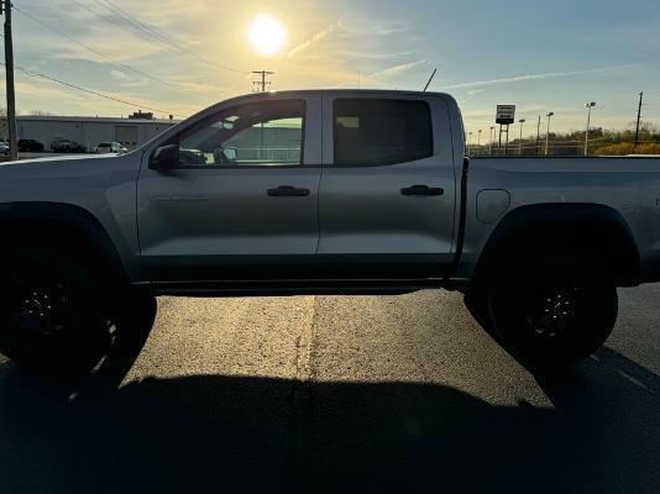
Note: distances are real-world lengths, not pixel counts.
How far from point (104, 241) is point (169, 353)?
104cm

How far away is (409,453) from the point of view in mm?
2819

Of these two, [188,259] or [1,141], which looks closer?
[188,259]

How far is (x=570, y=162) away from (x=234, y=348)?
9.87 ft

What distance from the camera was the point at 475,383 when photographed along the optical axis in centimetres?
366

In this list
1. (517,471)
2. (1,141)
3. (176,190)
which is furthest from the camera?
(1,141)

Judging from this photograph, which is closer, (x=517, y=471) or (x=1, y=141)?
(x=517, y=471)

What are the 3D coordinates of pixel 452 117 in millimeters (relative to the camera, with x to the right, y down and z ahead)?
(960, -1010, 4051)

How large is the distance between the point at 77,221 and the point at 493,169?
3.05 meters

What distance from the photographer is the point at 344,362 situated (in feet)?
13.2

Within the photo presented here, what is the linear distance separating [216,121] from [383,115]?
4.25ft

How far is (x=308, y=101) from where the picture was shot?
4.02 metres

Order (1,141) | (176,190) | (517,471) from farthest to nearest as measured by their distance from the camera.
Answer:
(1,141)
(176,190)
(517,471)

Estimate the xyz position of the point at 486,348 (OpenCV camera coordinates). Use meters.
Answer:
(1.28, 0.83, 4.31)

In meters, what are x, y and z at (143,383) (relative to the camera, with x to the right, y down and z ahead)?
(-1.29, 0.94, 3.69)

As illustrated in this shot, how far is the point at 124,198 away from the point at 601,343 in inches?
145

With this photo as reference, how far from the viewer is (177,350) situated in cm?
428

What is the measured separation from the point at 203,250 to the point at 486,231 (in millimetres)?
2102

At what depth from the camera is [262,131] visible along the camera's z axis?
411 cm

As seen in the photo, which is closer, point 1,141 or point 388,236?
point 388,236

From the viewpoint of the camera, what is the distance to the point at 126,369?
3.91 m

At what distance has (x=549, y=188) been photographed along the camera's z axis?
12.7ft

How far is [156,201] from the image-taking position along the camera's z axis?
12.5ft
